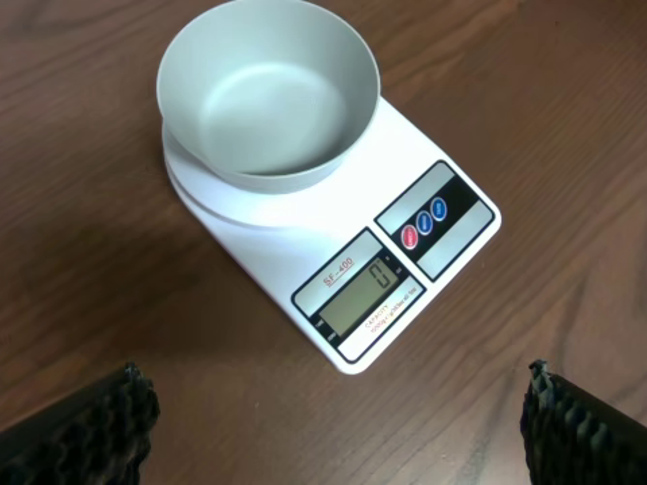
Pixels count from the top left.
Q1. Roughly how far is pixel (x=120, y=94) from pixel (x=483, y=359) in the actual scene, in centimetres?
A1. A straight line from pixel (x=120, y=94) to pixel (x=483, y=359) would be 32 cm long.

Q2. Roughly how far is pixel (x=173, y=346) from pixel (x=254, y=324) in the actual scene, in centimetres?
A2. A straight line from pixel (x=173, y=346) to pixel (x=254, y=324) would be 5 cm long.

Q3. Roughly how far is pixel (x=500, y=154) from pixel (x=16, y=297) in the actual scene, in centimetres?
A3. A straight line from pixel (x=500, y=154) to pixel (x=16, y=297) would be 34 cm long.

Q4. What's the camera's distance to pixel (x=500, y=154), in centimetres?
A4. From the look of it, pixel (x=500, y=154) is 32 cm from the camera.

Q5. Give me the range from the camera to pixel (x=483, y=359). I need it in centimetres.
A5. From the lens, pixel (x=483, y=359) is about 27 cm away.

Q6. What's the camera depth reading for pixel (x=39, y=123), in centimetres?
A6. Pixel (x=39, y=123) is at a depth of 32 cm.

